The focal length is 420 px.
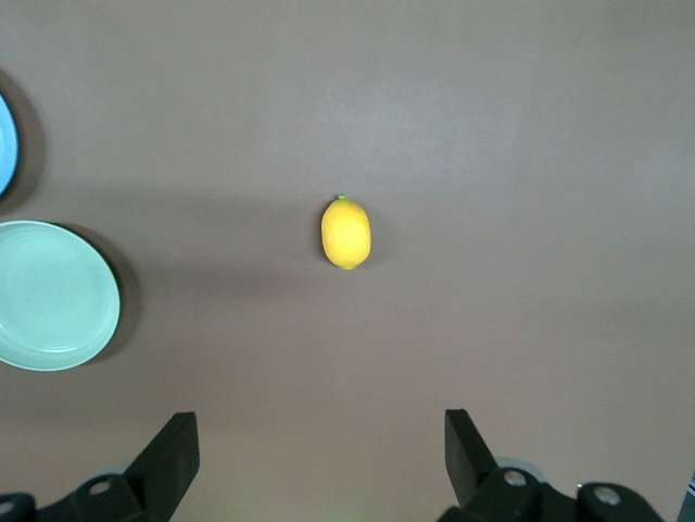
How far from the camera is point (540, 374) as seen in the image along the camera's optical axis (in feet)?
2.066

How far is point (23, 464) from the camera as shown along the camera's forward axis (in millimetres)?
606

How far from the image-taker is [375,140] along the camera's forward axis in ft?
1.742

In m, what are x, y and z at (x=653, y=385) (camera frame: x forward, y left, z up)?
(0.649, -0.472, -0.191)

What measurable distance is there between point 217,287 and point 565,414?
55.9cm

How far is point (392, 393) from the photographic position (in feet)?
2.033

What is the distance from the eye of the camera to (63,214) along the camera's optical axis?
1.726 ft

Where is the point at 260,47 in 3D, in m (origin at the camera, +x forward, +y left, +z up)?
(0.495, 0.107, 0.255)

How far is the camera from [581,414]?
652mm

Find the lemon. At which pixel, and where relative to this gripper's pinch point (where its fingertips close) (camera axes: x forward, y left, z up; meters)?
[345,234], offset (0.337, -0.006, 0.093)

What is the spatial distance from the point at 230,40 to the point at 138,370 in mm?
449

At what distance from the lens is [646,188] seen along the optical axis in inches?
22.45

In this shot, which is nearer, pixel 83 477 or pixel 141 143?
pixel 141 143

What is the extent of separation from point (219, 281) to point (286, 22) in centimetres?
33.0

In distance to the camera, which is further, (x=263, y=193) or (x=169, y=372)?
(x=169, y=372)

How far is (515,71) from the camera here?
522mm

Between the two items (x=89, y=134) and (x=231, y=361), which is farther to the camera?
(x=231, y=361)

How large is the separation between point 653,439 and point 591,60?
1.941 feet
